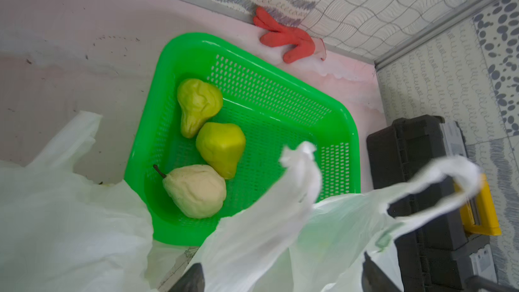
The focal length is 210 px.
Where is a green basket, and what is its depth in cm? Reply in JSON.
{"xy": [282, 113], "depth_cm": 44.1}
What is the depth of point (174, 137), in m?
0.335
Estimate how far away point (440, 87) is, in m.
0.646
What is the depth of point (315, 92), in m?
0.402
